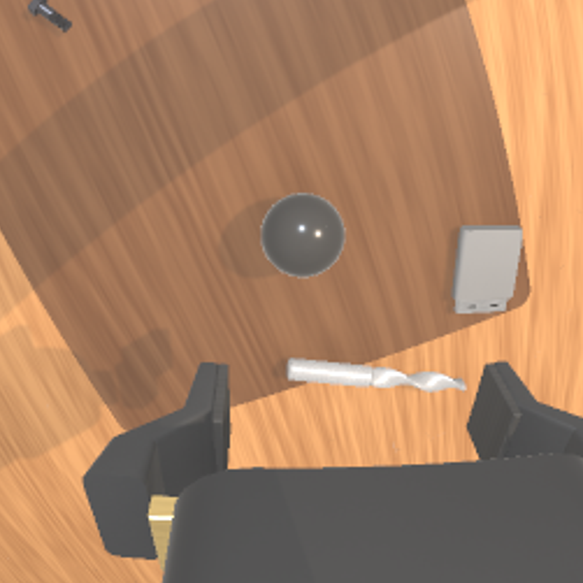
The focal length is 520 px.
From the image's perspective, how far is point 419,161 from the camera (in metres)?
0.254

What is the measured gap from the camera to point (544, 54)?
231mm

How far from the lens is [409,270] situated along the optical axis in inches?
11.04

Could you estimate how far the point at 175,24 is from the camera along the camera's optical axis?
0.217m

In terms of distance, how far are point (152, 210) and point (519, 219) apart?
197 millimetres

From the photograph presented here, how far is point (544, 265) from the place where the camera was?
28.5 centimetres

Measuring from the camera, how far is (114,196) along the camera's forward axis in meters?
0.251

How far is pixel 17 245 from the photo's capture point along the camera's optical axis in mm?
258

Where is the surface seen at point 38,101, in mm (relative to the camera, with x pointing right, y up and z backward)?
(-124, 95, -226)

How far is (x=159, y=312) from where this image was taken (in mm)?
282

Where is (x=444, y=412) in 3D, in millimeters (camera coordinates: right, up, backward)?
(101, -79, -328)
